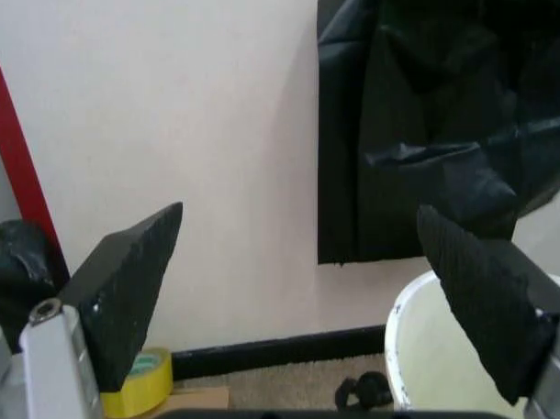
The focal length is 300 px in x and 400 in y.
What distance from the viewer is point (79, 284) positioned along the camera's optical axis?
0.075 m

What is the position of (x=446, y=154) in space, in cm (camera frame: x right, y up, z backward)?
(24.2, 6.0, -43.1)

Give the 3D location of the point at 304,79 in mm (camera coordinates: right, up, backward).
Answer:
(38, 149, -456)

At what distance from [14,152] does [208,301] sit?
18.13 inches

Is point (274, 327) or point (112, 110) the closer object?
point (112, 110)

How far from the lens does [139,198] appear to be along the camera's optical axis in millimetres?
495

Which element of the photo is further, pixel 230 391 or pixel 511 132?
pixel 230 391

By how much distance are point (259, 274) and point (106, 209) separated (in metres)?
0.279

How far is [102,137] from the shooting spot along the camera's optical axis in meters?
0.462

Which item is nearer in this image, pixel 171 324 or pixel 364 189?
pixel 364 189

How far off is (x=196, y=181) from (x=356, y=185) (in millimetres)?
259

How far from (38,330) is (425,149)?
0.463 meters

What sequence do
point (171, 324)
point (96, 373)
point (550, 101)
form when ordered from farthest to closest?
point (171, 324) > point (550, 101) > point (96, 373)

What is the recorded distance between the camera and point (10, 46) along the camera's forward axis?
416 mm

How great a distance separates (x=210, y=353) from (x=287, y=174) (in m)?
0.322

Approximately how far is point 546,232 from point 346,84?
1.578ft

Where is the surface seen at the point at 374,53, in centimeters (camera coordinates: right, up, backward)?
(12.3, 15.2, -38.9)

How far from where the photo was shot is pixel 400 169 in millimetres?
438

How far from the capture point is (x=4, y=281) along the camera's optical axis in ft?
1.929

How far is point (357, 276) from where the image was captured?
0.572 m

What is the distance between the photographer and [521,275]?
0.261 feet

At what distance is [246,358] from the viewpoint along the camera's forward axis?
606mm

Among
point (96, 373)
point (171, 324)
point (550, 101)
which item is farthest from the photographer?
point (171, 324)
